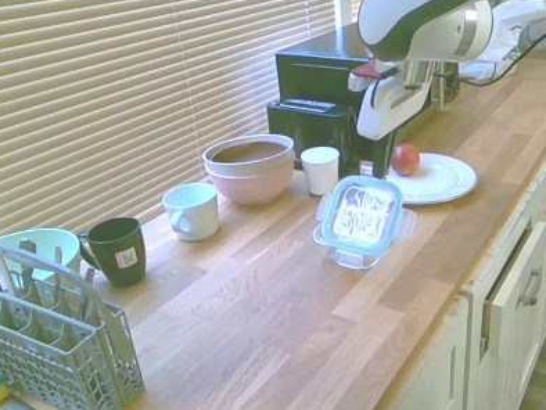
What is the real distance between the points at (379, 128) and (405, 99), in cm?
9.4
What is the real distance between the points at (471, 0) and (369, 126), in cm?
25.8
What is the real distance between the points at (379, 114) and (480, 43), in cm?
16.3
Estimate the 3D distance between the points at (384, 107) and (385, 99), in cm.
1.2
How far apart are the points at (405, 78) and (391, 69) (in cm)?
2.3
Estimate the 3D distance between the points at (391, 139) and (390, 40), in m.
0.24
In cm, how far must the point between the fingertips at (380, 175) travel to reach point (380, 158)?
3.8
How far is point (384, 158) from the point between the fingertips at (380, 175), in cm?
4.1
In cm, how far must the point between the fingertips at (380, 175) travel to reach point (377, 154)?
4.4
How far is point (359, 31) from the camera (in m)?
0.67
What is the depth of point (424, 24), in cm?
60.6
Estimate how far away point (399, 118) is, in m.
0.83
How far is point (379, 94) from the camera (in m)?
0.76
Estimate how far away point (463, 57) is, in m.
0.70
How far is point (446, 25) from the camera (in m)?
0.65
